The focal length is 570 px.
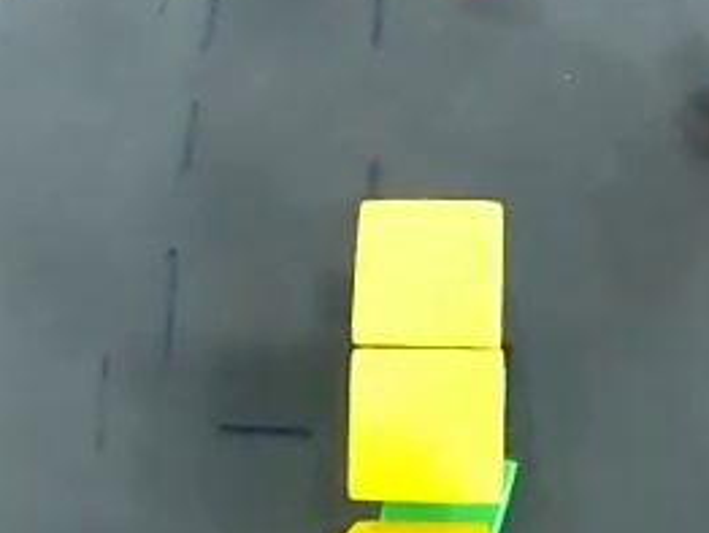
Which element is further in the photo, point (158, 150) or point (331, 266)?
point (158, 150)

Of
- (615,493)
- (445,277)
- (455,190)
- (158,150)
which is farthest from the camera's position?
(158,150)

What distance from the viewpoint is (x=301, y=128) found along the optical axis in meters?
0.234

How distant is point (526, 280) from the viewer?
198 millimetres

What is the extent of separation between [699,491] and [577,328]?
76mm

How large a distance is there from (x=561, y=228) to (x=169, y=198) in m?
0.162

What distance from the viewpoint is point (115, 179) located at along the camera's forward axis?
0.820ft

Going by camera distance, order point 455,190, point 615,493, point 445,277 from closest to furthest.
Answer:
point 445,277
point 615,493
point 455,190

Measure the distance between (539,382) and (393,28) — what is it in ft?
0.534

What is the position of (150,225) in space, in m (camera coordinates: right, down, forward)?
(-0.089, -0.019, 0.238)

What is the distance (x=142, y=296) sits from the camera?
23.0cm

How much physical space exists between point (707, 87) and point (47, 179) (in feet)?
1.026

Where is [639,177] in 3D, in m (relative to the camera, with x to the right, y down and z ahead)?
(0.108, -0.037, 0.198)

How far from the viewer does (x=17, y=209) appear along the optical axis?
10.32 inches

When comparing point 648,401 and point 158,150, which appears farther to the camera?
point 158,150

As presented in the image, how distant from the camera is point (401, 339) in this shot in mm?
112

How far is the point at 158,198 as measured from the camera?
0.241 meters

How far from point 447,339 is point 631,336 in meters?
0.109

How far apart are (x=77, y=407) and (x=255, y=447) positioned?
0.292 feet

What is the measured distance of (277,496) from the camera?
196mm

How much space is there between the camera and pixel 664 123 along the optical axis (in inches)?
7.94

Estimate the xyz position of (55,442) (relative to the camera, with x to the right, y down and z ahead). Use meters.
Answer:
(-0.137, 0.074, 0.223)

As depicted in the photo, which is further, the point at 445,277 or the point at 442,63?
the point at 442,63
